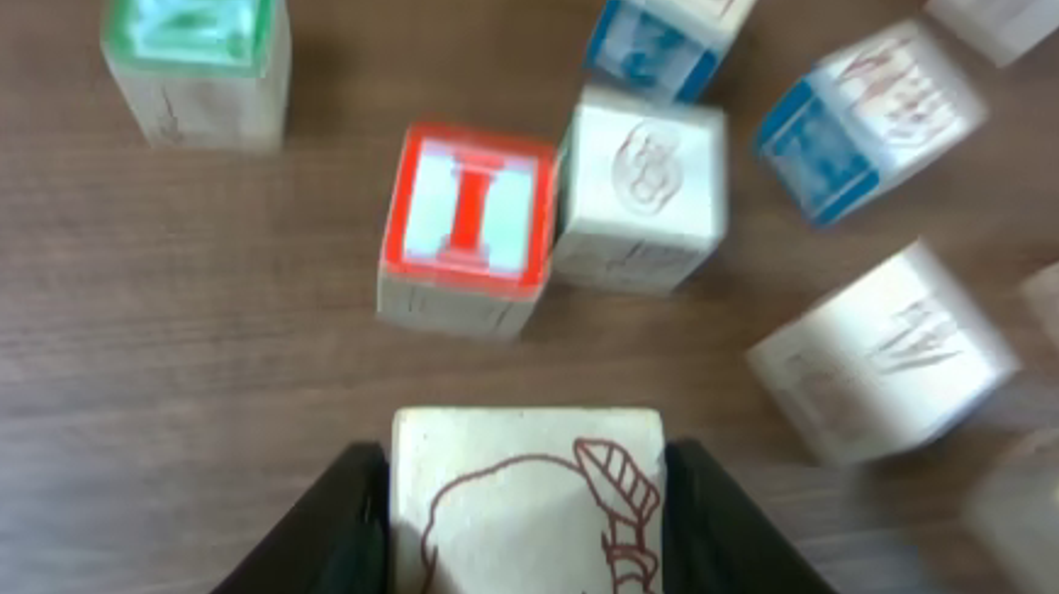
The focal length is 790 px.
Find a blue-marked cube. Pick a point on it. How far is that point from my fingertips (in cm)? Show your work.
Where the fingertips would meet: at (521, 486), depth ≈ 9.5 cm
Blue-marked cube: at (882, 108), depth ≈ 17.8 cm
Ahead = object depth − fingertip depth = 17.8 − 9.5 = 8.3 cm
Right of the fingertips ≈ 8.1 cm
Down from the fingertips ≈ -5.6 cm
Distance = √(ahead² + right² + down²) = √(8.3² + 8.1² + (-5.6)²) = 12.9 cm
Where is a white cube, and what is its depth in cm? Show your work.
Location: (877, 371)
Opposite edges: (837, 294), (932, 436)
Apparent size = √((932 − 837)² + (436 − 294)²) = 171 px
True size ≈ 3.1 cm
Depth = focal length × true size / apparent size = 790 × 3.1 / 171 = 14.3 cm
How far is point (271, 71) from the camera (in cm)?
16.2
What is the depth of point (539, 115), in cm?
19.5
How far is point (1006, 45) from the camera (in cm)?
22.7
